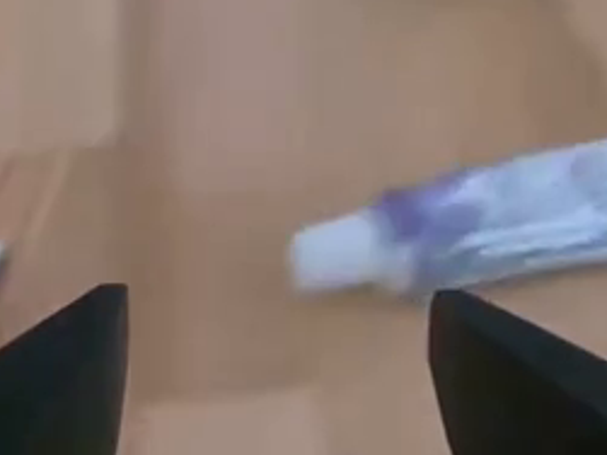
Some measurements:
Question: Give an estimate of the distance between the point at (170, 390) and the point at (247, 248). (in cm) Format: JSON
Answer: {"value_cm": 4.2}

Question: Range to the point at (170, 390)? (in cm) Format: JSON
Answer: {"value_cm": 19.1}

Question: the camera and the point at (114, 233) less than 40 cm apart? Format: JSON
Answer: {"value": true}

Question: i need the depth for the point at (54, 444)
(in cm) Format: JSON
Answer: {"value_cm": 7.4}

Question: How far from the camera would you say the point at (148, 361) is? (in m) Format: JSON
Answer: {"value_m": 0.195}

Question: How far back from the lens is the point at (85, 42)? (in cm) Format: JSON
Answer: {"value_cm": 24.4}

